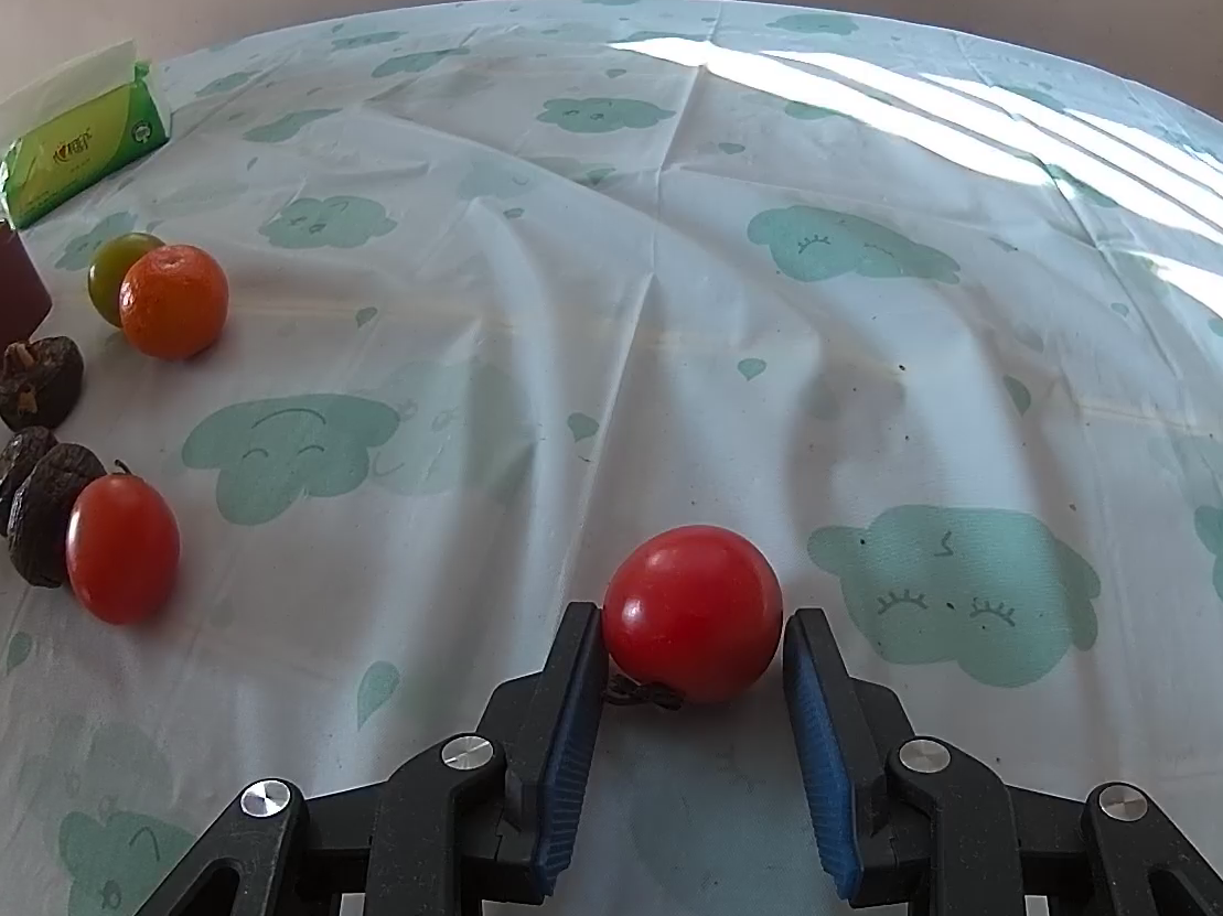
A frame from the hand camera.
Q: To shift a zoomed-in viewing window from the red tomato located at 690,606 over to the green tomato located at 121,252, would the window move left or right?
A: Left
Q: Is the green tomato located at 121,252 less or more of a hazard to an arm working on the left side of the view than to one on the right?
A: More
